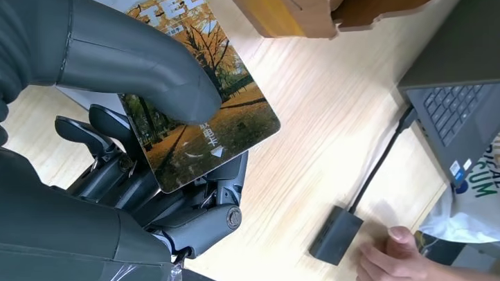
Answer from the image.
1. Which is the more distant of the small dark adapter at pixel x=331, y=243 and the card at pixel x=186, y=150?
small dark adapter
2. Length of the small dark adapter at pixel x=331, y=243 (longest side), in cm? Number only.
6.9
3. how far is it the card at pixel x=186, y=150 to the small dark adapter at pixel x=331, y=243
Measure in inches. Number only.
12.2
